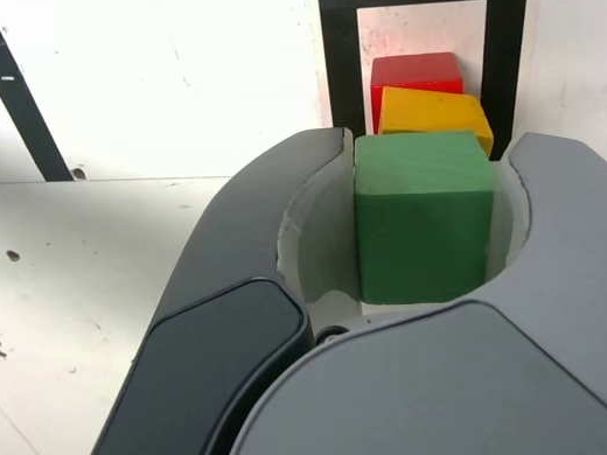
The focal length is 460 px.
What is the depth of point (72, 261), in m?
0.327
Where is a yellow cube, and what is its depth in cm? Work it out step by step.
Location: (407, 110)
Edge pixels: (381, 105), (489, 127)
Span in pixels = sqrt((489 - 381)**2 + (127 - 105)**2) = 110 px
True span ~ 4.3 cm
Distance = focal length * true span / span in pixels = 460 * 4.3 / 110 = 18.0 cm
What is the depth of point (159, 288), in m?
0.334
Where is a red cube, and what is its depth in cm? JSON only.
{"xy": [434, 70], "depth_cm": 20.8}
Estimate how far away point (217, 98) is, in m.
0.250
